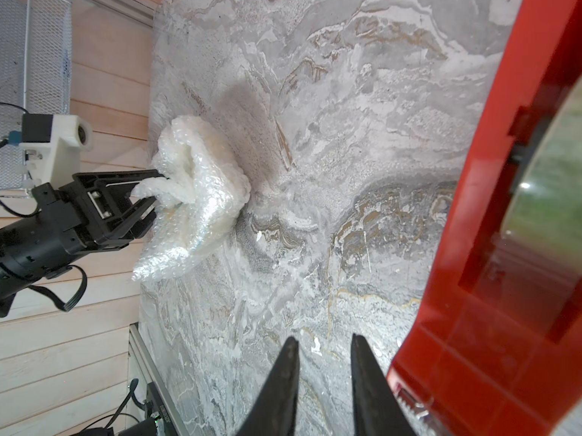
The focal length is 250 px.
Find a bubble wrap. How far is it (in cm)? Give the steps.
Position in the image: (204, 188)
Edges: (148, 280), (220, 135)
Apparent size = √((220 - 148)² + (280 - 135)²) = 162 px
Real size ≈ 17.0 cm
Depth = focal length · real size / apparent size = 250 · 17.0 / 162 = 26.2 cm
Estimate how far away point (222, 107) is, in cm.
33.6
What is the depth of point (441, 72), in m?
0.15
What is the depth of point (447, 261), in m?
0.10
